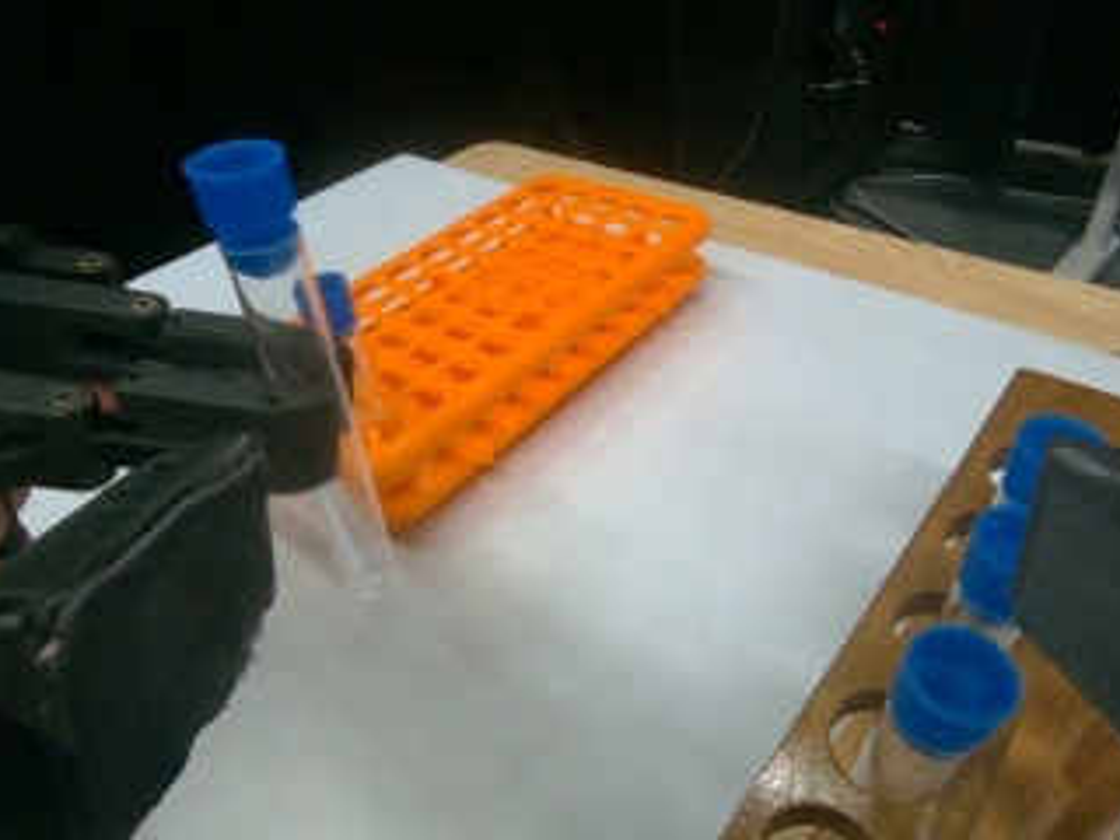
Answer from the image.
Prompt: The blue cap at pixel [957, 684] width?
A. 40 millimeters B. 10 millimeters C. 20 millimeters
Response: C

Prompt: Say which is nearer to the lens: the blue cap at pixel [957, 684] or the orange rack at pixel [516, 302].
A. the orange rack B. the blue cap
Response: B

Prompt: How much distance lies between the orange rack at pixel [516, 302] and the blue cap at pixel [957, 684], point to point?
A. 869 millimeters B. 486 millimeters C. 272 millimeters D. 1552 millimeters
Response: C

